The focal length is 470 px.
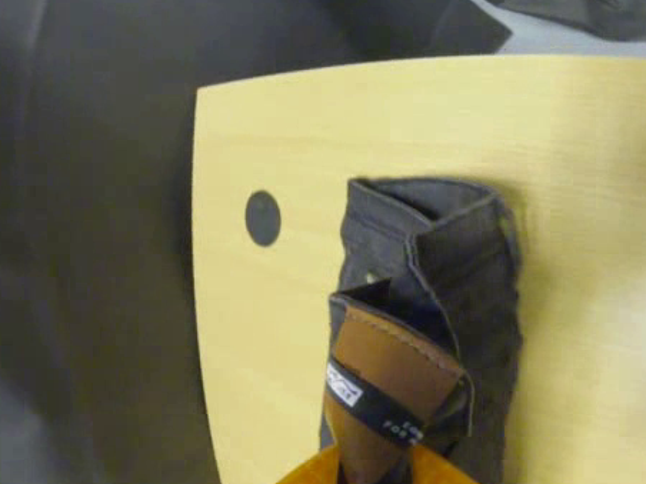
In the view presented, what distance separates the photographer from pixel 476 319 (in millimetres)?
234

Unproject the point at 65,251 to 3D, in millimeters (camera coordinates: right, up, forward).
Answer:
(-268, -10, 423)

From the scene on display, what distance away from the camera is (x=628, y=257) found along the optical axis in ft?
0.705

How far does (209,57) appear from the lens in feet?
1.582

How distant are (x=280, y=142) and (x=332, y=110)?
67mm

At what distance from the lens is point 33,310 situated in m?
0.405

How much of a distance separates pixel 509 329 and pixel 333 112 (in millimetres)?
231

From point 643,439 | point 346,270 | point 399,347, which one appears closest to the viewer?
point 399,347

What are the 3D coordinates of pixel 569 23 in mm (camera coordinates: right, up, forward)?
(510, 539, 775)

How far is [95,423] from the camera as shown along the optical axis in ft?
1.539

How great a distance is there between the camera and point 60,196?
40.8 centimetres

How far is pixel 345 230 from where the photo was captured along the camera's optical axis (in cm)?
35.4

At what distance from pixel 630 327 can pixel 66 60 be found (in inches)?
20.91

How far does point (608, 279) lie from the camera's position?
0.737ft

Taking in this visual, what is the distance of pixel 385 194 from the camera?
12.52 inches

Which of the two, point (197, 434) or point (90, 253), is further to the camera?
point (197, 434)

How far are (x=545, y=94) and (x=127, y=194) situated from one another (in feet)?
1.348

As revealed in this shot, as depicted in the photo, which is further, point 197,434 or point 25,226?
point 197,434

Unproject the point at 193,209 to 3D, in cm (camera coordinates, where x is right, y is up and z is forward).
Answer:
(-15.2, 4.4, 52.4)

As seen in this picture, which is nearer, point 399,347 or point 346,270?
point 399,347

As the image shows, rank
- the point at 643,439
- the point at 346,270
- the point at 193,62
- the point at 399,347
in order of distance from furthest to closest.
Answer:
the point at 193,62 → the point at 346,270 → the point at 643,439 → the point at 399,347

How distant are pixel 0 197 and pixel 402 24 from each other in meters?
0.665

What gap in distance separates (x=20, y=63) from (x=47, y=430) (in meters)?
0.446
